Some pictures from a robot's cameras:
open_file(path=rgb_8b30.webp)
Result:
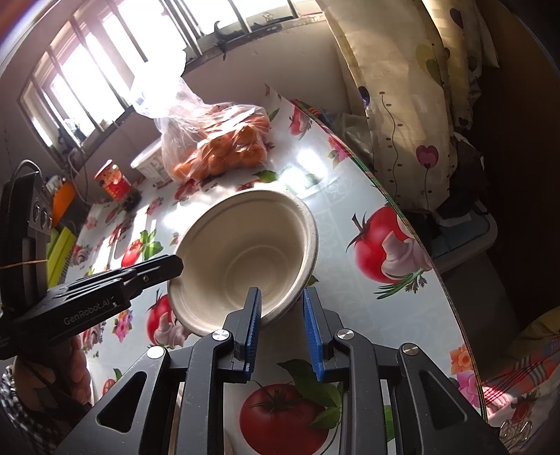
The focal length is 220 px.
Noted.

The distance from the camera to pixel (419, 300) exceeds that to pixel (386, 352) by 3.3 inches.
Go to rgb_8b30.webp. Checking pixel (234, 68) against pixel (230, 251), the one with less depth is pixel (230, 251).
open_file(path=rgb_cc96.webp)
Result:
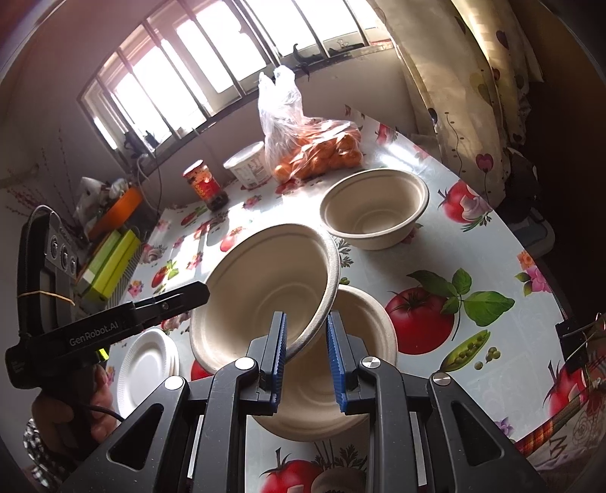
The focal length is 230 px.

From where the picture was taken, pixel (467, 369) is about 5.3 inches away.
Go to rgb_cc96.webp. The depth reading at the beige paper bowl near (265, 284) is 8.1 inches.
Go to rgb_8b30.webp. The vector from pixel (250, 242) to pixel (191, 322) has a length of 3.7 inches.
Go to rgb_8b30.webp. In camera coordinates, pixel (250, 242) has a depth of 8.0 inches.
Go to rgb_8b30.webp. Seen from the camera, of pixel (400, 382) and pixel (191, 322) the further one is pixel (191, 322).
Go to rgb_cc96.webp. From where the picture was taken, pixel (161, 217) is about 27.2 inches away.
